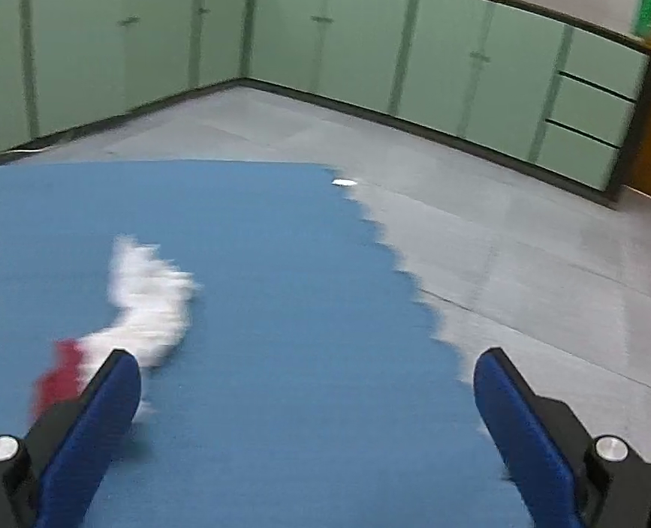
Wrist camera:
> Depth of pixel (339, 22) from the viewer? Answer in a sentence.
The picture puts pixel (339, 22) at a depth of 2115 mm.
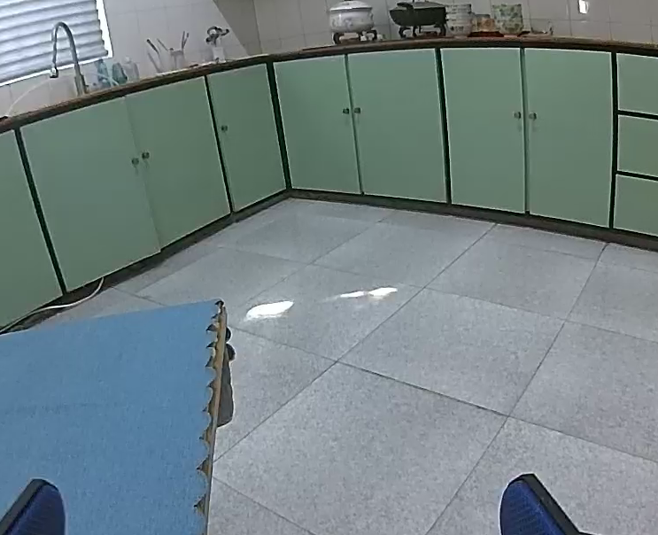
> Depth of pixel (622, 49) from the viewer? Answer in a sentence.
The picture puts pixel (622, 49) at a depth of 1670 mm.
